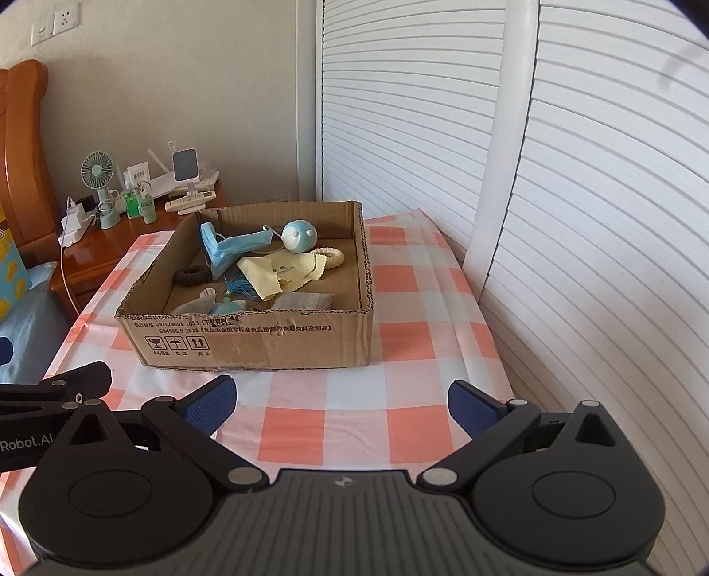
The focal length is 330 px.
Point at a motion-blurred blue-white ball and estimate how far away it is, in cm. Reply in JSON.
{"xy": [299, 236], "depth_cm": 43.3}
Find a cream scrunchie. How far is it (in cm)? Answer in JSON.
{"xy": [333, 254], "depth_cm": 44.4}
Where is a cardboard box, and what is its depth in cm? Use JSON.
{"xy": [259, 339], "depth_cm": 29.0}
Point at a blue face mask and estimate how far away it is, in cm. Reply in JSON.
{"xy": [222, 253], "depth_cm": 39.0}
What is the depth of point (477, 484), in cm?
5.0
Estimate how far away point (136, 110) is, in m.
0.712
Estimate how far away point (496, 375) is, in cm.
31.5
